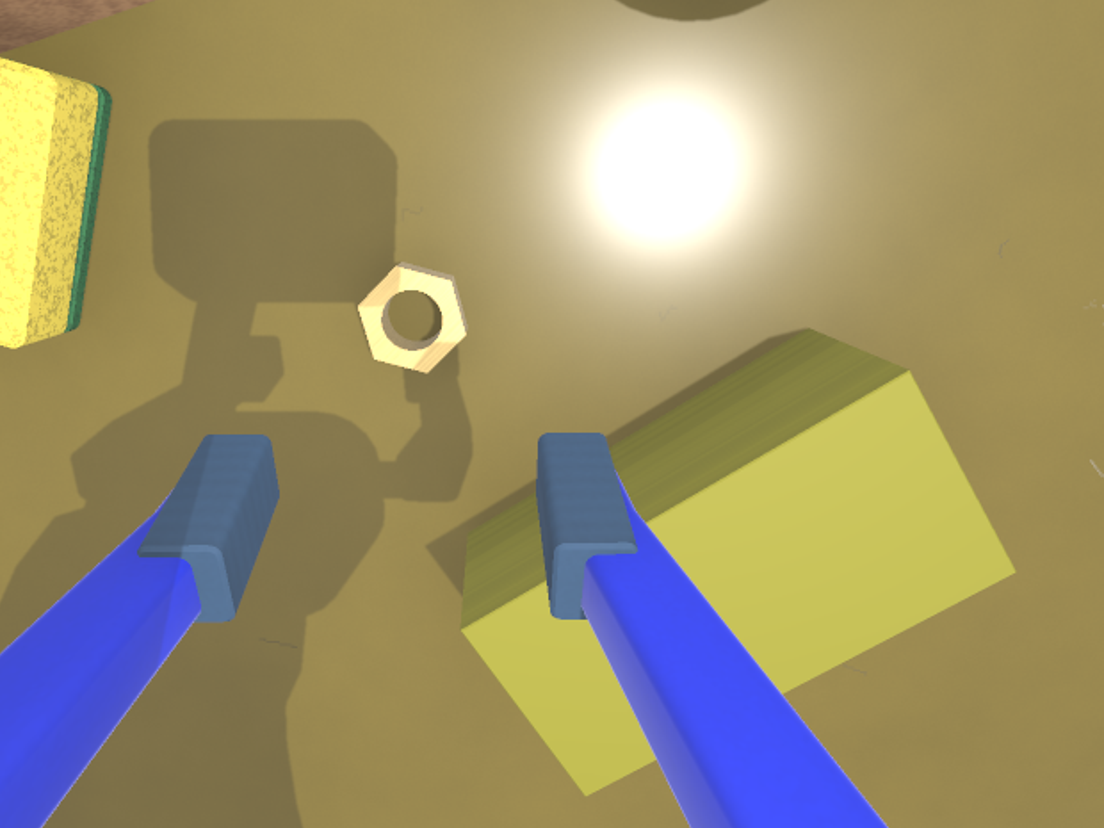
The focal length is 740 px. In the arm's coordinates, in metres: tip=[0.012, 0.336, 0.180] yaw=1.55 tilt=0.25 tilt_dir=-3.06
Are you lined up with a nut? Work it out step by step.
Nut: pixel (397, 344)
Going straight down, the gripper lands at: (446, 344)
Offset right in the picture ≈ -0.013 m
Offset up in the picture ≈ 0.000 m
Picture right, in the arm's axes = (cos(yaw), sin(yaw)) = (cos(1.55), sin(1.55)) = (0.021, 1.000)
Picture up, in the arm's axes = (-sin(yaw), cos(yaw)) = (-1.000, 0.021)
Move = offset right × picture right + offset up × picture up = -0.013 × (0.021, 1.000) + 0.000 × (-1.000, 0.021) = (0.000, -0.013) m
Target = tip + move = (0.012, 0.336) + (0.000, -0.013) = (0.012, 0.323) m
Distance to move = √(0.000² + (-0.013)²) = 0.013 m
Lined up (within 0.02 m)? 0.013 < 0.02, so yes
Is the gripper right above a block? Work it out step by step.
Block: pixel (764, 527)
Going straight down, the gripper lands at: (446, 344)
Offset right in the picture ≈ 0.075 m
Offset up in the picture ≈ -0.033 m
Picture right, in the arm's axes = (cos(yaw), sin(yaw)) = (cos(1.55), sin(1.55)) = (0.021, 1.000)
Picture up, in the arm's axes = (-sin(yaw), cos(yaw)) = (-1.000, 0.021)
Move = offset right × picture right + offset up × picture up = 0.075 × (0.021, 1.000) + (-0.033) × (-1.000, 0.021) = (0.035, 0.074) m
Target = tip + move = (0.012, 0.336) + (0.035, 0.074) = (0.047, 0.410) m
Distance to move = √(0.035² + 0.074²) = 0.082 m
Lined up (within 0.02 m)? 0.082 ≥ 0.02, so no
